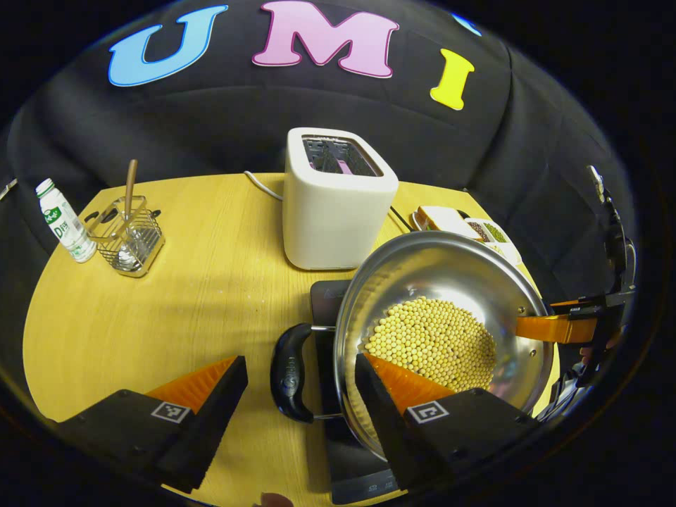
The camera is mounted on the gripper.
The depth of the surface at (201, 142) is 43.7 cm.
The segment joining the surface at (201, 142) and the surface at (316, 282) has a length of 52.0 cm.
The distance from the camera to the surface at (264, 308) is 27.8 cm.
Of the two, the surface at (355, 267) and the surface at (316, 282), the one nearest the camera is the surface at (316, 282).
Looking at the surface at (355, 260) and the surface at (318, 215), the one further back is the surface at (355, 260).
